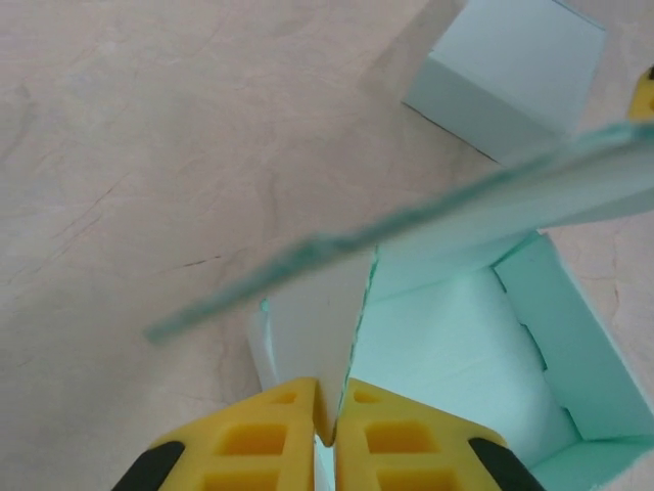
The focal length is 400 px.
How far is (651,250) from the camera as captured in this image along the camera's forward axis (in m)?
0.277

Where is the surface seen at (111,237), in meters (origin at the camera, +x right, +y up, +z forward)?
(-0.100, 0.004, 0.191)

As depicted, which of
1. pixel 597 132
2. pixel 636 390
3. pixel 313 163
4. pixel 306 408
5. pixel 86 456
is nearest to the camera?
pixel 306 408

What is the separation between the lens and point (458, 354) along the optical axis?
205 millimetres

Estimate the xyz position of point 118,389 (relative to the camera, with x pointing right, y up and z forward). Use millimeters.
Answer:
(-84, -59, 164)

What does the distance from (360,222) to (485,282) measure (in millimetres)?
79

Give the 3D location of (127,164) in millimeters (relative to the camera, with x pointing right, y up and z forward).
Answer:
(-102, 44, 210)

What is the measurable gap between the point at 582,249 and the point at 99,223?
0.288 m

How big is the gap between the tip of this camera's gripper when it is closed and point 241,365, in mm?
96

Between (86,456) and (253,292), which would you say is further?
(253,292)

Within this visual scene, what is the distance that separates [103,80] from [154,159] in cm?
6.2

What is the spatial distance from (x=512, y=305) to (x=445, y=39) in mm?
171

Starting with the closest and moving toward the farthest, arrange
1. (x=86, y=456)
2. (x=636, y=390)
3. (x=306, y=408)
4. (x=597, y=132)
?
(x=306, y=408)
(x=86, y=456)
(x=636, y=390)
(x=597, y=132)

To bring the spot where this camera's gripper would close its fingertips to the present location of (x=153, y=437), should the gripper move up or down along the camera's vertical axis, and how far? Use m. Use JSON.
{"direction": "down", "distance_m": 0.041}

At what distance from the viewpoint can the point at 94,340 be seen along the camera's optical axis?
170 mm

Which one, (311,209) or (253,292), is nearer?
(253,292)

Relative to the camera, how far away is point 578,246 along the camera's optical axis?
26.2 centimetres

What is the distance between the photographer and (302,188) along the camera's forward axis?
9.05 inches

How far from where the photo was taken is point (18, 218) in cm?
18.5

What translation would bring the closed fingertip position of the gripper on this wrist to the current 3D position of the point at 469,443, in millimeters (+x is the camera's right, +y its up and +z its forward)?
(22, 4, -31)

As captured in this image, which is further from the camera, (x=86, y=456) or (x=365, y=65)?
(x=365, y=65)

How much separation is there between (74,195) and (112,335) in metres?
0.074

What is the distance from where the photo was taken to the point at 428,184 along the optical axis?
0.832ft

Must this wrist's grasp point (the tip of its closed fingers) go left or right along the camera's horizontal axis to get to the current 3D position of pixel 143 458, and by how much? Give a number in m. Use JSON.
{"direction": "left", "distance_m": 0.027}

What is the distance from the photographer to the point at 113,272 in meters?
0.184

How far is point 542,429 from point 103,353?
21.0 centimetres

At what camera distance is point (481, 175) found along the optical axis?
0.268m
